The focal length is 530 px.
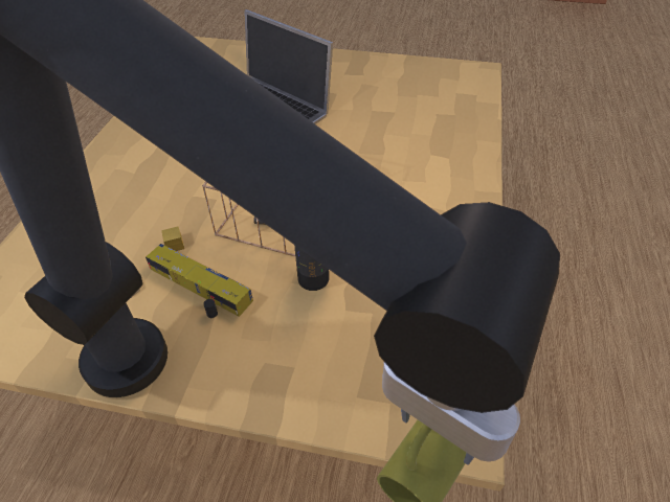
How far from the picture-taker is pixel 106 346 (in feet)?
2.57

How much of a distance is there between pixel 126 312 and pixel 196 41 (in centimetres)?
53.1

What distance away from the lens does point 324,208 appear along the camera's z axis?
13.52 inches

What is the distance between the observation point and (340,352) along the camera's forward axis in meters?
0.89

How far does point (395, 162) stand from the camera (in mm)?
1246

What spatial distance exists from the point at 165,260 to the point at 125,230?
0.17 m

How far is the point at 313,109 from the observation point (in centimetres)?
138.4

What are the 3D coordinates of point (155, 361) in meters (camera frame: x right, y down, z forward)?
(-0.290, 0.178, 0.847)

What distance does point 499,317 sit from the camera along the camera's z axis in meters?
0.32

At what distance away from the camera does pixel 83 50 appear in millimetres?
341

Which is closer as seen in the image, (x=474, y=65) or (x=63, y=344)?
(x=63, y=344)

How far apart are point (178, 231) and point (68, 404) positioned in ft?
2.64

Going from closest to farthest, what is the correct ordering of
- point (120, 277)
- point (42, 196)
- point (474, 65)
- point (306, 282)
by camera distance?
point (42, 196) → point (120, 277) → point (306, 282) → point (474, 65)

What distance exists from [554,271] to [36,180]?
47.6cm

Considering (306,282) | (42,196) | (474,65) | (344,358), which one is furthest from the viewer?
(474,65)

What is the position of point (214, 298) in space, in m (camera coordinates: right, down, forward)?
(-0.219, 0.086, 0.953)

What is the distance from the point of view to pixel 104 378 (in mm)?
827

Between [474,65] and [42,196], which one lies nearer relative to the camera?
[42,196]

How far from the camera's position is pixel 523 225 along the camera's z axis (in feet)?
1.22

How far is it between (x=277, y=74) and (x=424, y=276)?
120.0 centimetres

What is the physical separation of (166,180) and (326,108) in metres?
0.45

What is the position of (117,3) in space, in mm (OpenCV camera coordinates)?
(-143, -163, 347)
